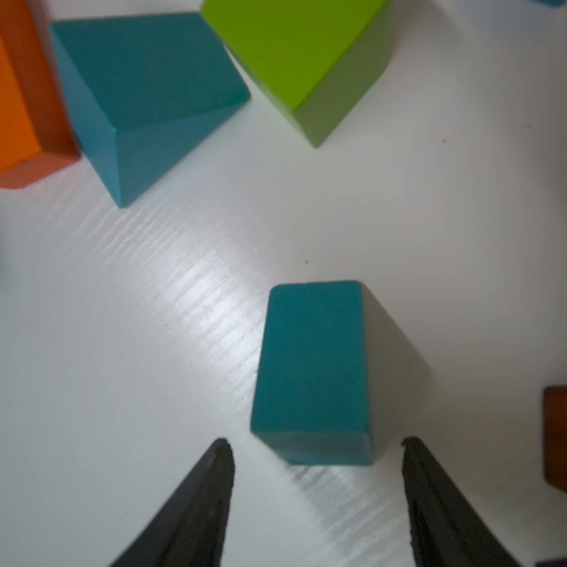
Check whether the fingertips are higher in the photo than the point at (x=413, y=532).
yes

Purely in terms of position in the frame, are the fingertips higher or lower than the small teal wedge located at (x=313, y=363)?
lower

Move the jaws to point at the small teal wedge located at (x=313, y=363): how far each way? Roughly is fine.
0 centimeters to the left / 3 centimeters up

